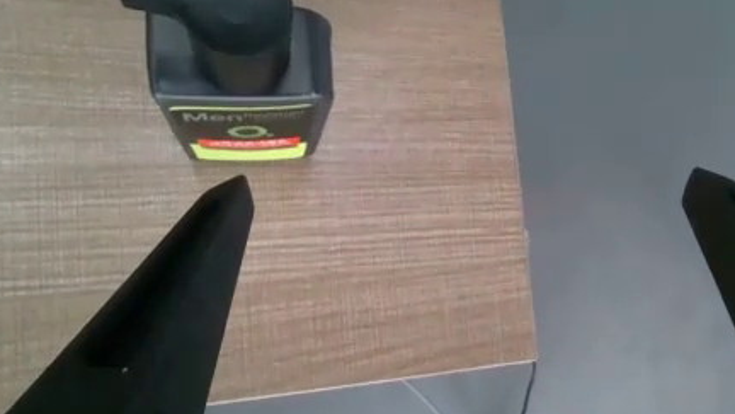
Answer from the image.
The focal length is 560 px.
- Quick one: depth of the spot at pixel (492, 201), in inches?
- 12.5 in
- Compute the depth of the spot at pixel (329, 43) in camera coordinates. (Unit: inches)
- 8.5 in
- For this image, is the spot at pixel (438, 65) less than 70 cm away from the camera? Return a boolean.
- True
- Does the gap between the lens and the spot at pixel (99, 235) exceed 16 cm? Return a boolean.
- True
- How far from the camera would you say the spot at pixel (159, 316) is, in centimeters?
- 8.7 cm
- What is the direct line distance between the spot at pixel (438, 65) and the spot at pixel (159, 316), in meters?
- 0.266 m
